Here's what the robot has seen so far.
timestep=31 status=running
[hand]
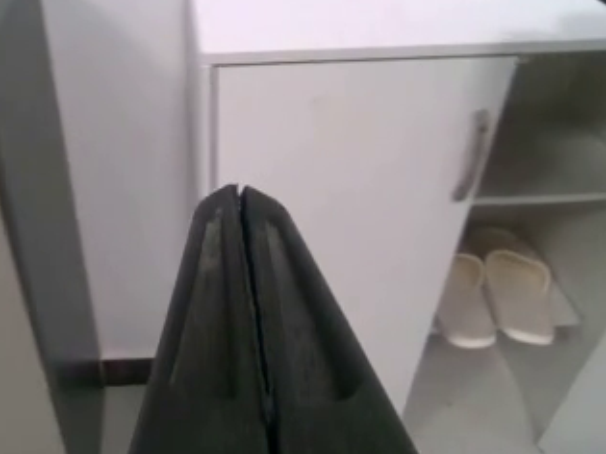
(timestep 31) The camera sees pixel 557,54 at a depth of 92.8 cm.
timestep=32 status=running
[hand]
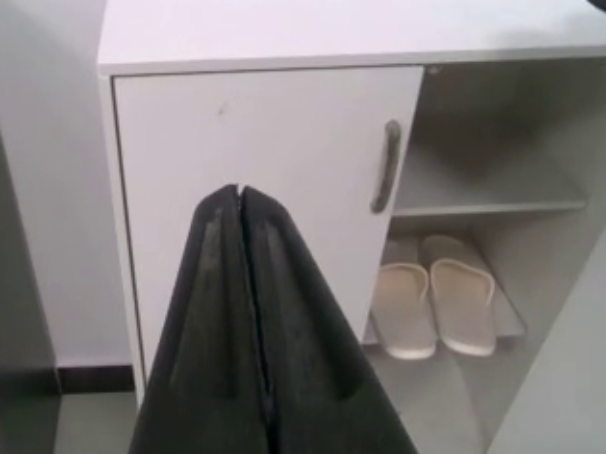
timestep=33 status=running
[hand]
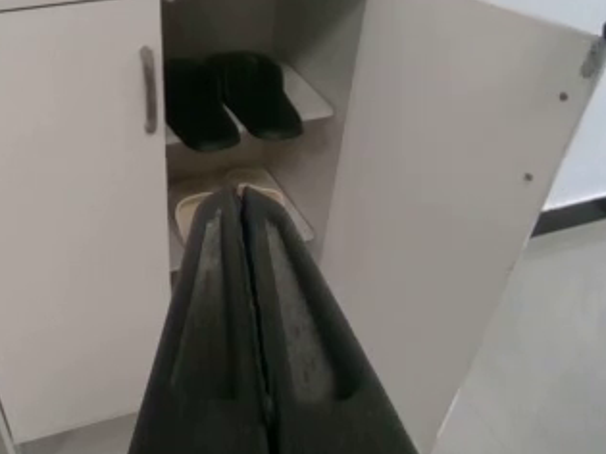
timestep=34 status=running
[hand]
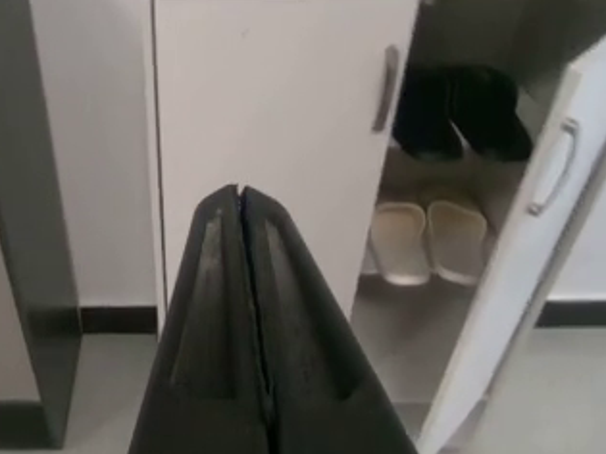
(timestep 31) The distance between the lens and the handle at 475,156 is 65.0 cm.
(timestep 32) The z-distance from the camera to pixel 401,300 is 94.0 cm.
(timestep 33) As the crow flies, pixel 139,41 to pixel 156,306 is 38.3 cm.
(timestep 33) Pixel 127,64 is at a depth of 64.0 cm.
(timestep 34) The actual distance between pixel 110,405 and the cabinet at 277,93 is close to 74.7 cm.
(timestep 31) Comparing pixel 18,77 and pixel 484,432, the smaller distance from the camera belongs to pixel 18,77.
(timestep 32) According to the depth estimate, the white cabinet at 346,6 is 63.4 cm from the camera.
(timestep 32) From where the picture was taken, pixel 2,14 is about 75.0 cm away.
